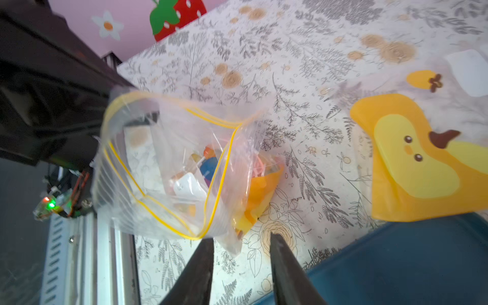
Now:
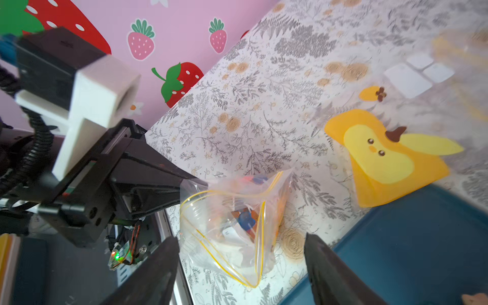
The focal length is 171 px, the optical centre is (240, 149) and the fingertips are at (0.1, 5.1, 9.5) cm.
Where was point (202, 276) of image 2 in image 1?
[155, 252]
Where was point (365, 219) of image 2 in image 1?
[375, 233]
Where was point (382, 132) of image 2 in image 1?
[426, 131]
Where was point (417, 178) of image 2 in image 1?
[459, 201]
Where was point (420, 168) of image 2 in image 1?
[466, 188]
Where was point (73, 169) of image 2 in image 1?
out of view
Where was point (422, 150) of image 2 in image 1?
[475, 167]
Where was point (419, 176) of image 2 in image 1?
[462, 199]
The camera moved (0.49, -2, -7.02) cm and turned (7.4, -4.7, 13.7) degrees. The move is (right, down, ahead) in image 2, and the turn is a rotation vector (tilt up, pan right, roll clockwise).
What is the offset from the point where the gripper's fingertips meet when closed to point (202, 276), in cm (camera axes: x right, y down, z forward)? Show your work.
In image 1: (155, 252)
Lens distortion: small, but non-square pixels can throw off triangulation
Depth ≈ 28.7 cm
Right of the camera ≈ -6.5 cm
Down from the camera ≈ 20.0 cm
From the fingertips = (right, down, depth) - fingertips = (-6.5, 20.0, 28.7) - (0.1, 5.1, 9.5) = (-6.6, 14.9, 19.2) cm
Is that point where the fingertips would close? no
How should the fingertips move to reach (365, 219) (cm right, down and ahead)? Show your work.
In image 1: (375, 233)
Lens distortion: small
Corrected for the turn = (375, 233) rotated by (-7.4, 4.7, -13.7) degrees = (432, 228)
Parallax in x = 432 - 365 = 67 px
Pixels from centre = 432 - 240 = 192 px
Depth = (focal length × move right - pixels from centre × move ahead) / parallax = (171 × 0.49 - 192 × (-7.02)) / 67 = (83.79 - (-1347.84)) / 67 = 1431.63 / 67 = 21.4 cm
Right of the camera ≈ 15.6 cm
Down from the camera ≈ 8.1 cm
From the fingertips = (right, down, depth) - fingertips = (15.6, 8.1, 21.4) - (0.1, 5.1, 9.5) = (15.5, 3.0, 11.9) cm
Is that point where the fingertips would close? no
